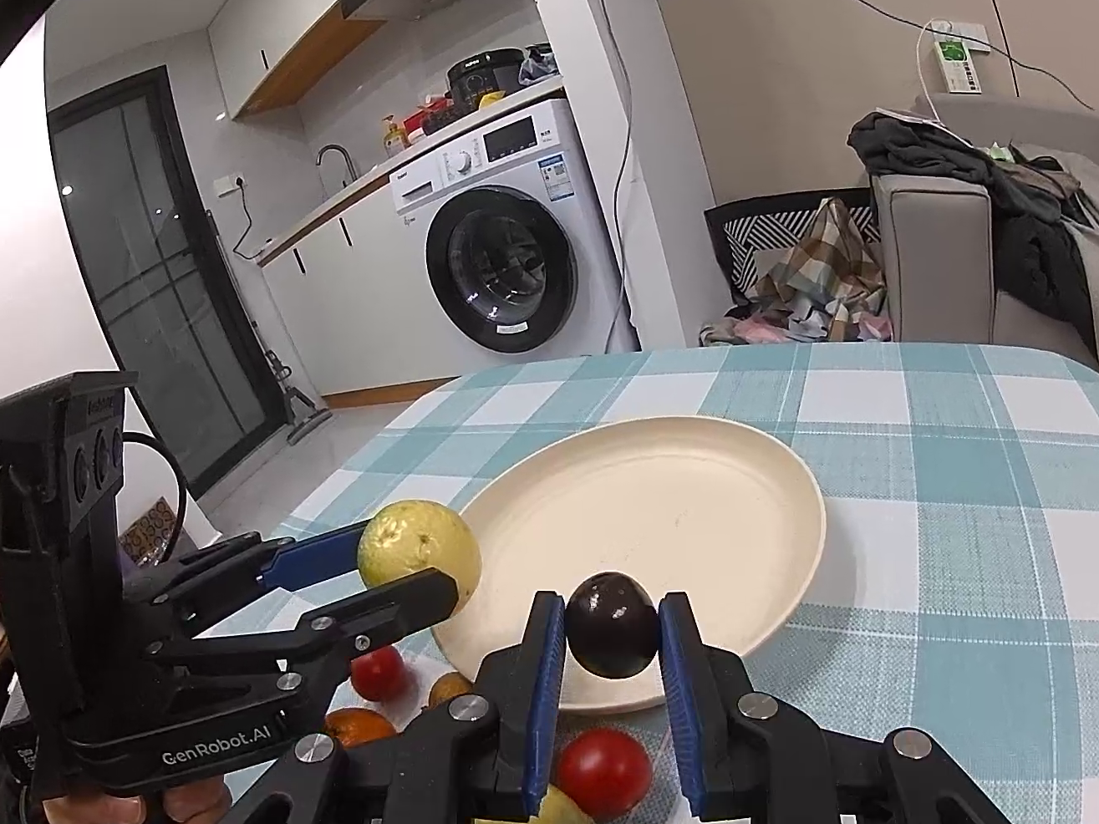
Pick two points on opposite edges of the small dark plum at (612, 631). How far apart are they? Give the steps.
Actual size ≈ 2.5 cm
Edge pixels: (612, 572), (612, 678)
Apparent size = 678 - 572 = 106 px
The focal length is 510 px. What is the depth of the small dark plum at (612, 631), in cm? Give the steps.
Depth = focal length × actual size / apparent size = 510 × 2.5 / 106 = 12.0 cm
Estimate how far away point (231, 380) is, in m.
1.863
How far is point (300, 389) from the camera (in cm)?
215.6
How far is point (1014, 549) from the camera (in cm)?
18.4
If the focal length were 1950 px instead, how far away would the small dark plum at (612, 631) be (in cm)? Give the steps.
Depth = focal length × actual size / apparent size = 1950 × 2.5 / 106 = 46.0 cm
